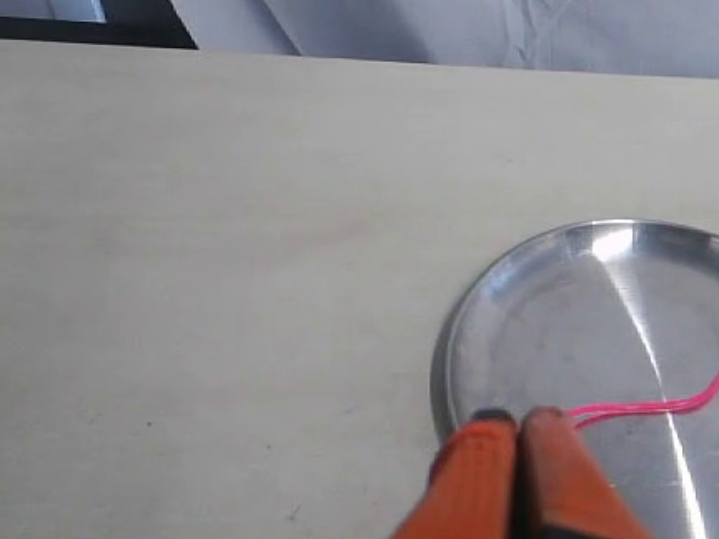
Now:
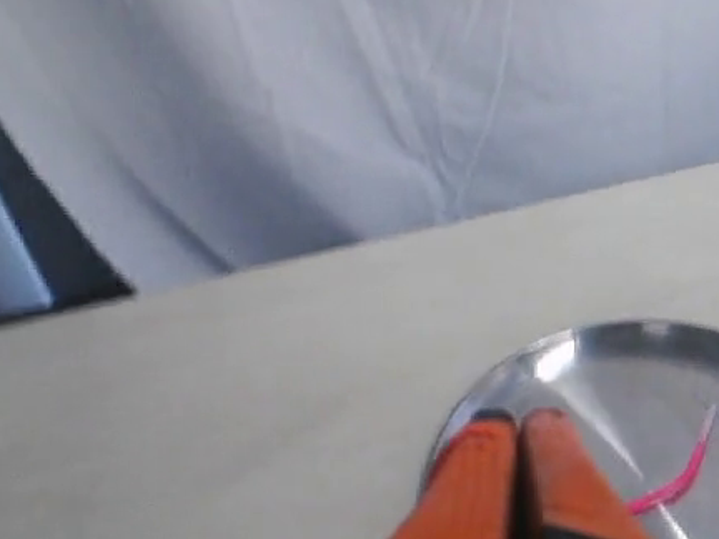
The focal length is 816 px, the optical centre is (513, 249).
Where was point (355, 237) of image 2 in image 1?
[428, 54]
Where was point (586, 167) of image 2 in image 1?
[679, 47]
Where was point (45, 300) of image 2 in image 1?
[99, 20]
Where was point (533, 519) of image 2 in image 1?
on the gripper
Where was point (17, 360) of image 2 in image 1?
[69, 86]
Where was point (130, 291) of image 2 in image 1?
[189, 44]
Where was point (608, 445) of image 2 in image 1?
[634, 343]
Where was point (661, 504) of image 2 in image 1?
[670, 414]
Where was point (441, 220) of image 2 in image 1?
[515, 60]
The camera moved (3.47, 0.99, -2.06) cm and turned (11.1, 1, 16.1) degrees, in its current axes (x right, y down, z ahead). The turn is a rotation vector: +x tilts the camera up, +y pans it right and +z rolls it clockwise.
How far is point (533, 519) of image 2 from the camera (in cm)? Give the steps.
In image 1: it moves with the camera, so can't triangulate
Estimated depth ≈ 9.2 cm
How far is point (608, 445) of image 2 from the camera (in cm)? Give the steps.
In image 1: (634, 343)
Lens distortion: small
Corrected for the turn = (634, 343) rotated by (-11.1, -1, -16.1) degrees = (669, 469)
Disparity in x = 669 - 608 = 61 px
Pixels from centre = 669 - 513 = 156 px
Depth = (focal length × move right - pixels from centre × move ahead) / disparity = (816 × 3.47 - 156 × (-2.06)) / 61 = (2831.52 - (-321.36)) / 61 = 3152.88 / 61 = 51.7 cm
